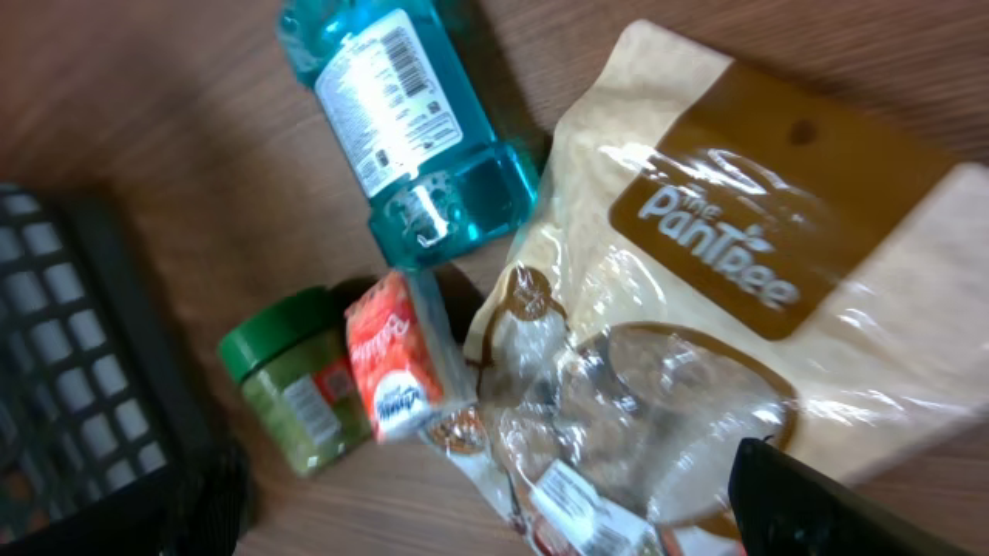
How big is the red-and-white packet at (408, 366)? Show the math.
True size ≈ 6.9 cm
Opposite edges: (376, 286), (430, 420)
Size in the image = √((430 − 376)² + (420 − 286)²) = 144 px
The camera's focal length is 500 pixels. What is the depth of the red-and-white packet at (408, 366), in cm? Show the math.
Depth = focal length × true size / size in the image = 500 × 6.9 / 144 = 24.0 cm
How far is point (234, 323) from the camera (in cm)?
35.6
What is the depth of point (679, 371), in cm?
17.3
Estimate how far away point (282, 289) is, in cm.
32.2
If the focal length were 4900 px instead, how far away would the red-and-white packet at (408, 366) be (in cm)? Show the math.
Depth = focal length × true size / size in the image = 4900 × 6.9 / 144 = 234.8 cm
